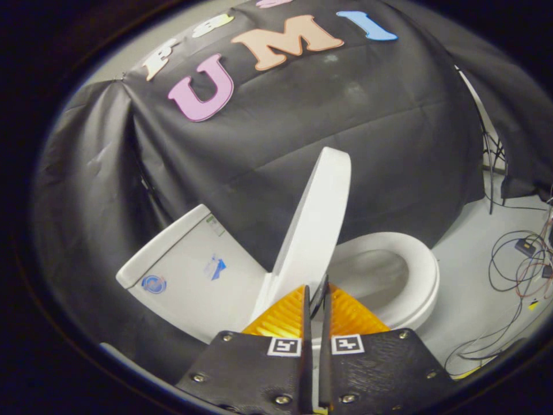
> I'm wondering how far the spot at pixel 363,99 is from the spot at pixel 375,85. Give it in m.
Looks like 0.082 meters.
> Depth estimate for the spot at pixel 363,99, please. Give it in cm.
Depth: 45.6 centimeters.
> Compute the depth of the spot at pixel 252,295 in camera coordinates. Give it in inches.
Close to 16.8 inches.
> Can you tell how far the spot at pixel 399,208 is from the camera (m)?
0.571 meters.
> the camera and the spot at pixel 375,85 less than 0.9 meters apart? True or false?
true
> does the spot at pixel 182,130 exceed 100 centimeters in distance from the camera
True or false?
false
